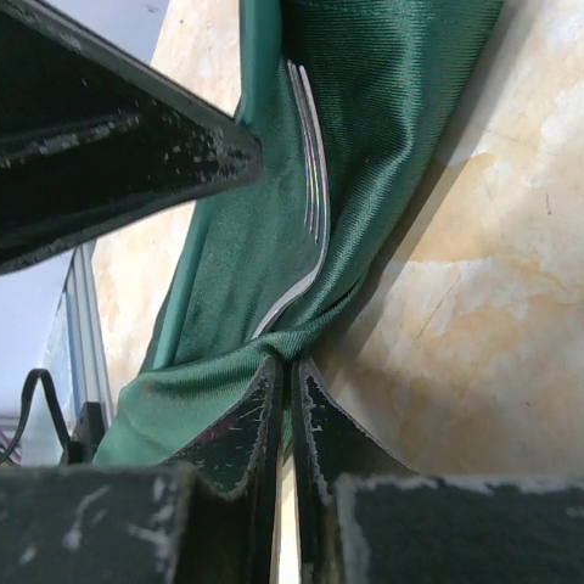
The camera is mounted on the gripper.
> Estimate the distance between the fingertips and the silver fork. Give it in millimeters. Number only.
53
